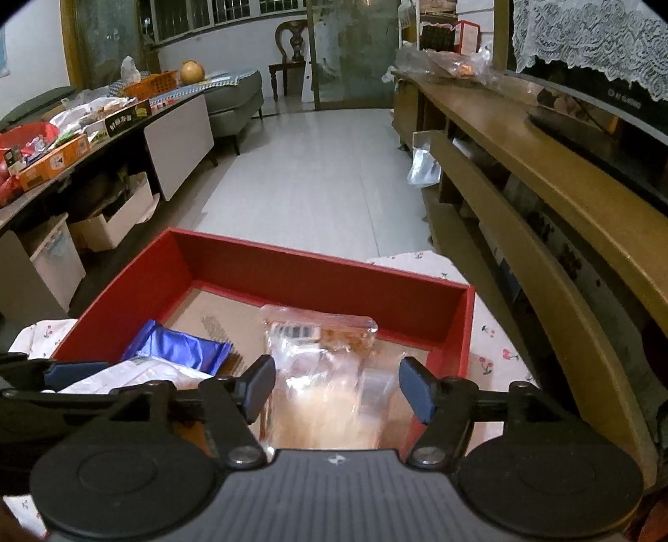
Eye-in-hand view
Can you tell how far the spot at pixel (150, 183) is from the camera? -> Approx. 874 millimetres
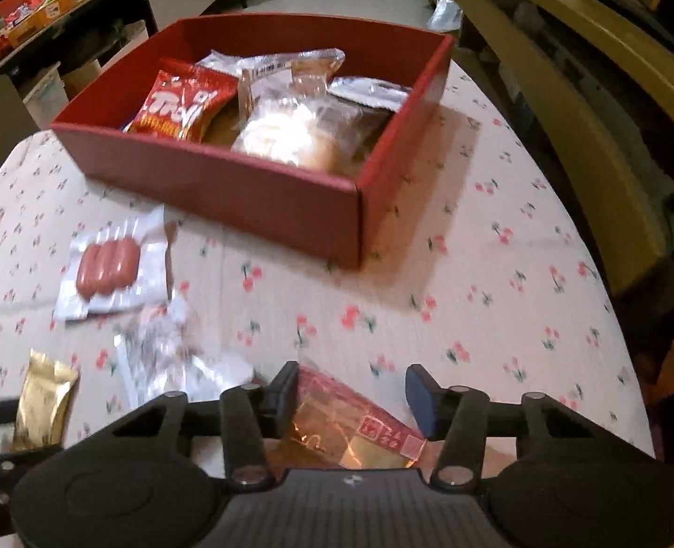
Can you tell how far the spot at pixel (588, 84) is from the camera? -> Approx. 246 millimetres
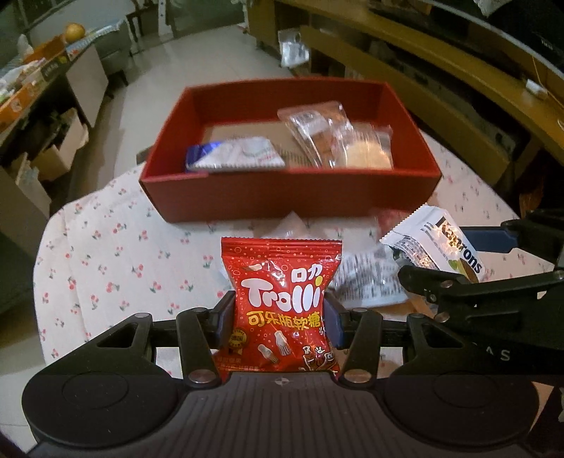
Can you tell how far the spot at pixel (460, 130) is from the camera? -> Approx. 327 millimetres
